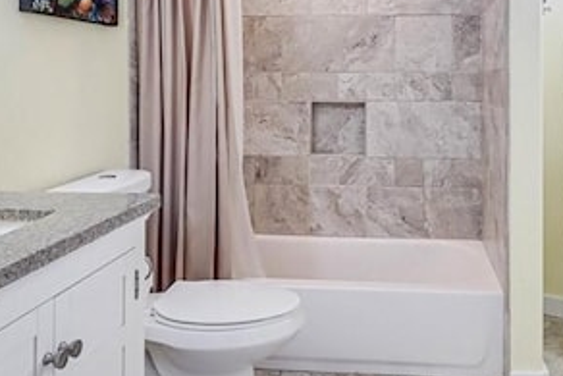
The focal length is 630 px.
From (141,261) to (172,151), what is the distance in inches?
44.2

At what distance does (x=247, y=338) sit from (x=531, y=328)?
3.66ft

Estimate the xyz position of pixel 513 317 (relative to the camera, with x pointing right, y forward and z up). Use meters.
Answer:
(0.89, 2.41, -0.49)

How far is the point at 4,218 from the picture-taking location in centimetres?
147

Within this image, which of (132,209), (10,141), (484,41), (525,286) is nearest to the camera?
(132,209)

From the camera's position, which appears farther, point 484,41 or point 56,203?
point 484,41

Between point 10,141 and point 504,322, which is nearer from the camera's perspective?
point 10,141

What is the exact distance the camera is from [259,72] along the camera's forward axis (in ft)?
11.0

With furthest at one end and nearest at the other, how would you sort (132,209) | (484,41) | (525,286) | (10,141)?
(484,41), (525,286), (10,141), (132,209)

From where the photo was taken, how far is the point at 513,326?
242cm

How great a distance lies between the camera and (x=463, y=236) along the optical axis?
3242 millimetres

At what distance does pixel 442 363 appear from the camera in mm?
2572

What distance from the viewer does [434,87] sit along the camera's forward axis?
315 cm

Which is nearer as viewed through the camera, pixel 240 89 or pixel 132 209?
pixel 132 209

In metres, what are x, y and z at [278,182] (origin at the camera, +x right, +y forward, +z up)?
(0.00, 3.41, 0.04)

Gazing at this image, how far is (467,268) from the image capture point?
9.92 ft

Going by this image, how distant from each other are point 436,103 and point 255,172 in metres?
1.03

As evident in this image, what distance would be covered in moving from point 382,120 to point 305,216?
65 cm

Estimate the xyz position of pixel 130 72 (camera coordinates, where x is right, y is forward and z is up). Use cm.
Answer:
(-61, 262, 48)

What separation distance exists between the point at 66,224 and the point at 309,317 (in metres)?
1.56

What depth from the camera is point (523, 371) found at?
240 cm

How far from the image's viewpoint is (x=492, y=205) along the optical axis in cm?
287

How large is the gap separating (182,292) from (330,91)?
1.42 metres
